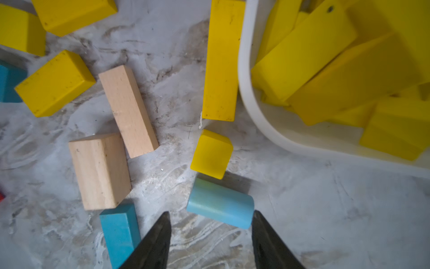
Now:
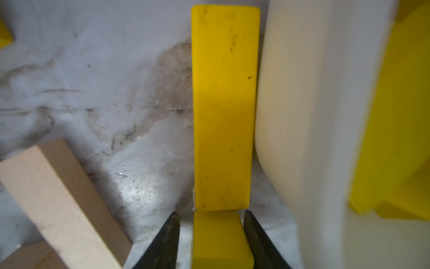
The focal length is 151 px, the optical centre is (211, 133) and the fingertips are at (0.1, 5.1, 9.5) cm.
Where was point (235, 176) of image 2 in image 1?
[227, 98]
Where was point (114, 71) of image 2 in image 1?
[165, 33]
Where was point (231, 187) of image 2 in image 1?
[224, 105]
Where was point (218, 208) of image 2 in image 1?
[215, 118]
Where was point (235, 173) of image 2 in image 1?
[226, 96]
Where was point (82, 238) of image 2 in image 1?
[136, 126]
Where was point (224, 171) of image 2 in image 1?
[220, 94]
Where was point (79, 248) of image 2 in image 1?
[133, 132]
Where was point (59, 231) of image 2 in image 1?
[124, 118]
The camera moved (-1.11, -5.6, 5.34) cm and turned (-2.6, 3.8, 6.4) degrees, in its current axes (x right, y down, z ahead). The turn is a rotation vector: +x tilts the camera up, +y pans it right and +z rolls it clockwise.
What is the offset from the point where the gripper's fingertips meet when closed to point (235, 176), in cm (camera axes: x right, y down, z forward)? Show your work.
In image 1: (227, 98)
Lens distortion: small
With the camera's turn undone = (227, 98) rotated by (2.6, -3.8, -6.4) degrees = (213, 90)
Disparity in y = 90 − 176 = -86 px
Pixels from centre = 90 − 133 = -43 px
Depth = (focal length × move down − pixels from centre × move ahead) ÷ disparity = (151 × (-5.6) − (-43) × 5.34) ÷ (-86) = (-845.6 − (-229.62)) ÷ (-86) = -615.98 ÷ (-86) = 7.2 cm
Right of the camera = (x − centre x) × depth ÷ focal length = (235 − 211) × 7.2 ÷ 151 = 1.1 cm
Down from the camera = (y − centre y) × depth ÷ focal length = (176 − 133) × 7.2 ÷ 151 = 2.1 cm
Offset = (right, down, depth) − fingertips = (1.1, 2.1, 7.2) − (0.1, 5.1, 9.5) = (1.0, -3.0, -2.3) cm
Between the fingers? no
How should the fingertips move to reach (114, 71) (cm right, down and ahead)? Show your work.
In image 1: (165, 33)
Lens distortion: small, but non-square pixels can throw off triangulation
Estimated depth ≈ 7.7 cm
Right of the camera ≈ -5.0 cm
Down from the camera ≈ -3.0 cm
Offset = (right, down, depth) − fingertips = (-5.0, -3.0, 7.7) − (0.1, 5.1, 9.5) = (-5.1, -8.1, -1.8) cm
Between the fingers? no
